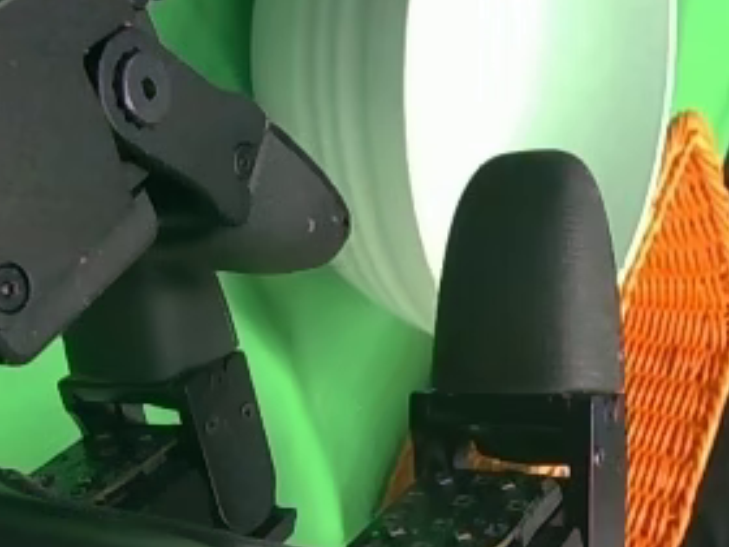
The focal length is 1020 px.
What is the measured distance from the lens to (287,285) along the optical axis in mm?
375

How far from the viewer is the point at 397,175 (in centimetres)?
26.4

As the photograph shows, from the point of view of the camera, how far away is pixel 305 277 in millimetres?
384

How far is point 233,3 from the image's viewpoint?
0.34 meters

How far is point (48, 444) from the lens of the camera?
0.29 m

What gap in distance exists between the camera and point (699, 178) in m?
0.50

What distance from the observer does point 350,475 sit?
41.6 cm
